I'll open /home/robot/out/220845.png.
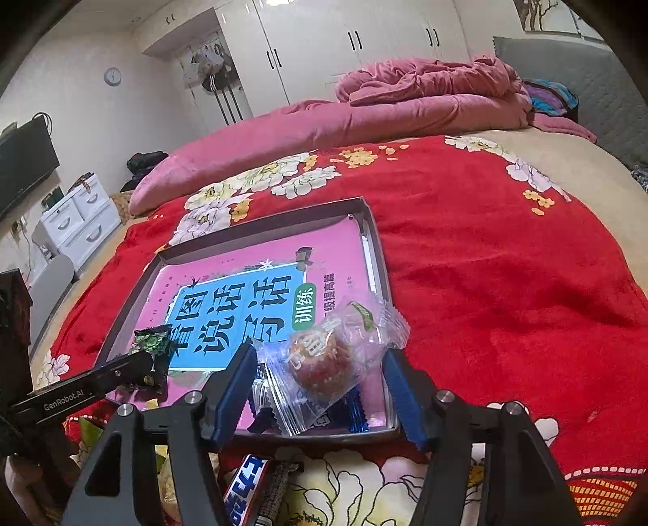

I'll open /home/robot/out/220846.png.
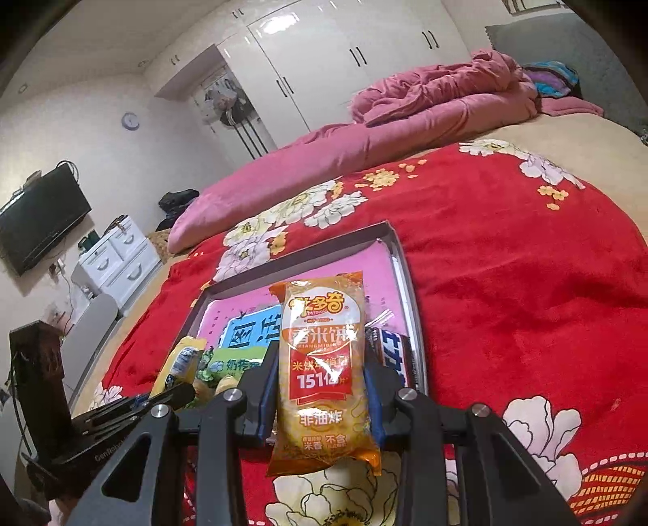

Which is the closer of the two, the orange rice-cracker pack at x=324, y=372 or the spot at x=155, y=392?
The orange rice-cracker pack at x=324, y=372 is closest.
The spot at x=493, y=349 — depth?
Approximately 141 mm.
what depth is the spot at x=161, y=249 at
1494 mm from the camera.
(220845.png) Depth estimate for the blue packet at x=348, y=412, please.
Maybe 126 mm.
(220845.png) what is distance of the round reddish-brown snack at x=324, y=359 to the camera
I'd say 99 mm.
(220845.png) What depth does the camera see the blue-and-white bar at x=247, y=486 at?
About 94 mm from the camera.
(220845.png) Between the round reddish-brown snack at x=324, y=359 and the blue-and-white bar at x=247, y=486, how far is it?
Around 85 mm, point to point.
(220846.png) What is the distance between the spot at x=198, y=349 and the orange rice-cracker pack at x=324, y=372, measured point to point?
Just about 149 mm.
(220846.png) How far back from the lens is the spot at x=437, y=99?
Its depth is about 507 mm.
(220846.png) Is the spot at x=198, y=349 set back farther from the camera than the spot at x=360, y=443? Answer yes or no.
yes
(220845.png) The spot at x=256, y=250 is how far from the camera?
Depth: 282 mm.
